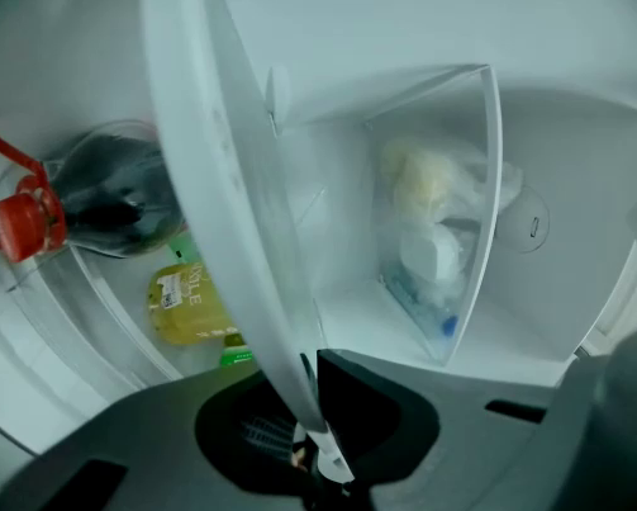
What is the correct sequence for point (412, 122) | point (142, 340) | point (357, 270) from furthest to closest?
1. point (357, 270)
2. point (412, 122)
3. point (142, 340)

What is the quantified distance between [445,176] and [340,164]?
0.208 meters

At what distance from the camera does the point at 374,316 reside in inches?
16.16

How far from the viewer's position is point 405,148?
0.272m

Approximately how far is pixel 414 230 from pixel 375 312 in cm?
20.9

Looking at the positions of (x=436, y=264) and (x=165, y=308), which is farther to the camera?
(x=436, y=264)

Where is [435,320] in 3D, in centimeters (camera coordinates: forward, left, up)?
(31.5, -21.7, -11.9)

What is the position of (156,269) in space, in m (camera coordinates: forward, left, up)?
(0.187, 0.193, -0.016)

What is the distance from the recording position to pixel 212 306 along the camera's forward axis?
0.554ft

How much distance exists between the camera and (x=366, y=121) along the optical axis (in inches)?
13.21

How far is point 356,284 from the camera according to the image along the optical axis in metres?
0.511

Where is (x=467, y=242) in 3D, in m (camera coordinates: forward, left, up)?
(0.274, -0.249, 0.022)

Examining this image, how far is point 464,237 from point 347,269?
27.8 centimetres

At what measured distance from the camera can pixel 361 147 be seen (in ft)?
1.214

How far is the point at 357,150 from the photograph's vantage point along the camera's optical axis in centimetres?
37.1

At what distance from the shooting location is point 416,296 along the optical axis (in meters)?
0.356

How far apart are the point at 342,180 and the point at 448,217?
0.724ft

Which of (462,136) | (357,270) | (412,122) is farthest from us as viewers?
(357,270)

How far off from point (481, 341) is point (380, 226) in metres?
0.324

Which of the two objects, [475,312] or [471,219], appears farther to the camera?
[475,312]

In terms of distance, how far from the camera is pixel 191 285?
0.553 feet

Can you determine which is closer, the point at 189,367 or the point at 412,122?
the point at 189,367

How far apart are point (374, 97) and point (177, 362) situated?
0.420 meters
